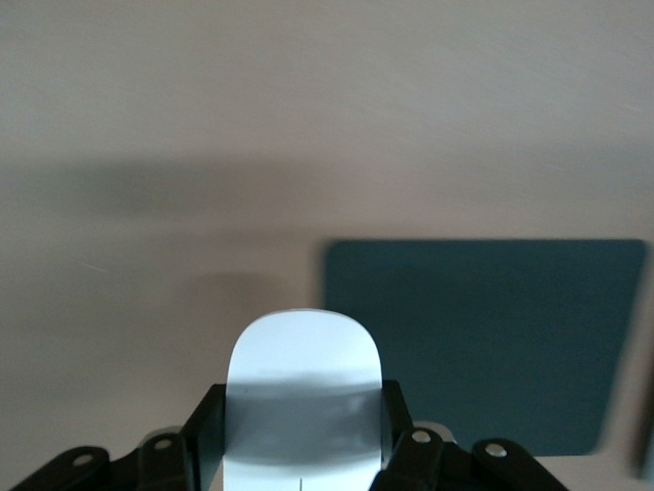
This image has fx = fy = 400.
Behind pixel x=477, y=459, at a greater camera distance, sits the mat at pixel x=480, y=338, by 5.9 inches.
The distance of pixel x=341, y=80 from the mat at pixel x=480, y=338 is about 7.0 inches.
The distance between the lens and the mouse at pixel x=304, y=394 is 5.7 inches.
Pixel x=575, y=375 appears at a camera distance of 10.5 inches.
